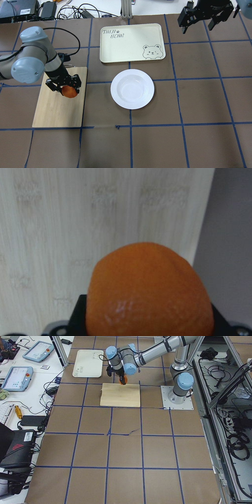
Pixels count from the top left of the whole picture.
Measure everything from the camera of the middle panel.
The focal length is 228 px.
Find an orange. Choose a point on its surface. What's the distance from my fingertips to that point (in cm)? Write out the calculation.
Where the fingertips would meet: pixel (141, 307), depth ≈ 16.0 cm
Orange: pixel (148, 301), depth ≈ 10.6 cm
Forward = object depth - fingertip depth = 10.6 - 16.0 = -5.4 cm
Right of the fingertips ≈ -0.1 cm
Down from the fingertips ≈ -2.2 cm
Total distance = √(forward² + right² + down²) = √((-5.4)² + (-0.1)² + (-2.2)²) = 5.8 cm
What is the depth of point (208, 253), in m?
0.246
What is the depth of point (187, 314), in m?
0.107
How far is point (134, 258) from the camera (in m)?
0.130
